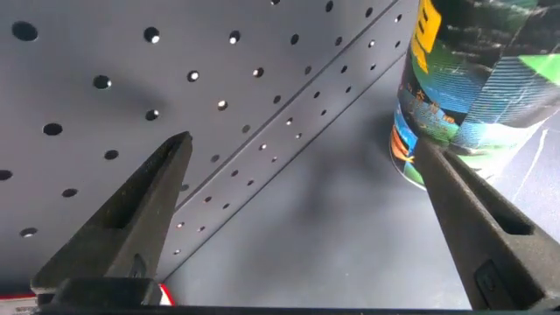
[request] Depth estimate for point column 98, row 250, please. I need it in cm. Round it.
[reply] 7 centimetres
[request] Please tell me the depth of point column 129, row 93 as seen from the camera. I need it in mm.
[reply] 117 millimetres
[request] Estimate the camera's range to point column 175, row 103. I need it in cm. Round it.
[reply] 13 centimetres
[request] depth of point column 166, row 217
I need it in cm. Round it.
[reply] 10 centimetres
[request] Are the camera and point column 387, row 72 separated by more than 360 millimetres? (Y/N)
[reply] N
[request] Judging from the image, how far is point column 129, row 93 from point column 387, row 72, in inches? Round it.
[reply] 7 inches
